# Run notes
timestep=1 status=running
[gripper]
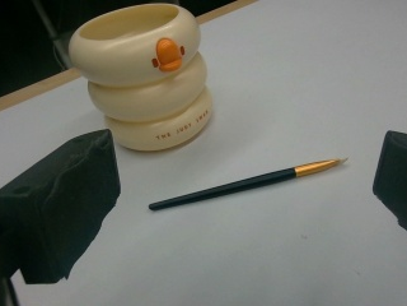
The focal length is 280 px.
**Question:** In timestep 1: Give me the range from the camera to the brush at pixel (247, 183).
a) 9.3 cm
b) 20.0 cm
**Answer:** b)

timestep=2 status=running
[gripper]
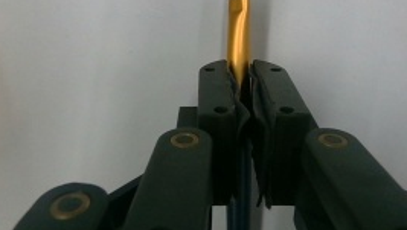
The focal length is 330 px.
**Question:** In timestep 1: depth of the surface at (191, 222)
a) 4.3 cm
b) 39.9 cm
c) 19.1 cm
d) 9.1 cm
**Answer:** c)

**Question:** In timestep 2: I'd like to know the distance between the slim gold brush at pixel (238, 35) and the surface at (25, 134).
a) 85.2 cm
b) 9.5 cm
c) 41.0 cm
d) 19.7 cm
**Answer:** b)

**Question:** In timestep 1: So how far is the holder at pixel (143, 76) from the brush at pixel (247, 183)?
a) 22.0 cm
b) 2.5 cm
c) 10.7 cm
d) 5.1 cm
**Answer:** c)

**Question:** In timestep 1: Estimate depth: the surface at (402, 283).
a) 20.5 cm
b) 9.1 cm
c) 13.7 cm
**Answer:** c)

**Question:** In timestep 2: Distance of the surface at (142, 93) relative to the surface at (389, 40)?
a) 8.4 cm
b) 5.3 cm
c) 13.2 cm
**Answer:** a)

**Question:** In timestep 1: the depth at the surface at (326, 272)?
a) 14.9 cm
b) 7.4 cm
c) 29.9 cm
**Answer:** a)

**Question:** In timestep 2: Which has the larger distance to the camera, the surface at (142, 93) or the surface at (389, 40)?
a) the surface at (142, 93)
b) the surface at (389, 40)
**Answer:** a)

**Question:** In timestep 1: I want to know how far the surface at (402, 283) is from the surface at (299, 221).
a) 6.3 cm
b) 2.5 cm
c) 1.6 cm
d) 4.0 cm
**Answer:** a)

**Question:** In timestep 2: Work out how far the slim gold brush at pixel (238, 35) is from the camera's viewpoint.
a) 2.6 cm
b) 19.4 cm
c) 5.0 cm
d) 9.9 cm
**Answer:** d)

